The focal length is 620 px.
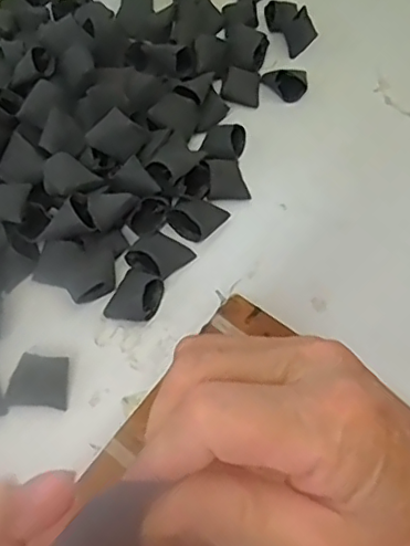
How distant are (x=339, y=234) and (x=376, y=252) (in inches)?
1.24

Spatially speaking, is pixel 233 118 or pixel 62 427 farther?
pixel 233 118

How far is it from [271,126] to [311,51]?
0.100 m

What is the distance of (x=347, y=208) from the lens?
505 mm

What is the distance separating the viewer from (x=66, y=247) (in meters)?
0.467

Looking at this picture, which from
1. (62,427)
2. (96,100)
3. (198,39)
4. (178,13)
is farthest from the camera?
(178,13)

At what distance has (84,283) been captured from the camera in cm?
45.4

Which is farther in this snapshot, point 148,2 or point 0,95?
point 148,2

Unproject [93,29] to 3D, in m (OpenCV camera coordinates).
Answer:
(-0.098, -0.213, 0.524)

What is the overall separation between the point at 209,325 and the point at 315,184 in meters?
0.162

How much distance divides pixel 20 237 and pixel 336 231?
0.812 feet

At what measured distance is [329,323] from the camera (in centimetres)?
45.7

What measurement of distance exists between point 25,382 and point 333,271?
0.782 feet

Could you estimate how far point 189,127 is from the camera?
519 millimetres

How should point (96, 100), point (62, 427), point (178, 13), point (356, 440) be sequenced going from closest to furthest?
point (356, 440) → point (62, 427) → point (96, 100) → point (178, 13)

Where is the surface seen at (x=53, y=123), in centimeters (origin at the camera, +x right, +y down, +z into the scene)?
(-12.0, -11.9, 48.2)

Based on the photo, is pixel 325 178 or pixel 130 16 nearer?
pixel 325 178

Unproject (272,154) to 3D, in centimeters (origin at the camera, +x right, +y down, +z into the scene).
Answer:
(5.9, -10.4, 53.4)

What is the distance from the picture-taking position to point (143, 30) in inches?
24.10

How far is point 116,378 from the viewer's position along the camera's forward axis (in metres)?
0.439

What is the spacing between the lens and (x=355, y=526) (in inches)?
6.84

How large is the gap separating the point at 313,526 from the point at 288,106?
17.42 inches

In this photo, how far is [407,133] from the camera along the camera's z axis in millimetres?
539
